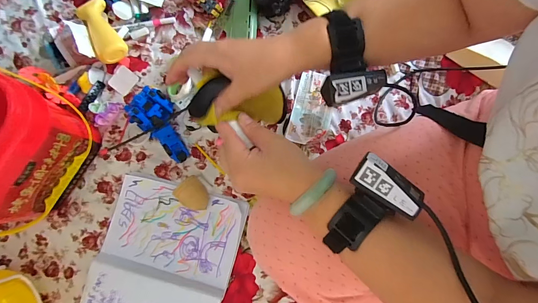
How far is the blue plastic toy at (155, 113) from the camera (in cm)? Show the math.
Endpoints: (130, 101), (189, 153)
Real size ≈ 13.2 cm
Size in pixels = √((189 − 130)² + (153 − 101)²) = 79 px
Focal length ≈ 300 px
Distance = focal length × real size ÷ size in pixels = 300 × 13.2 ÷ 79 = 50.1 cm
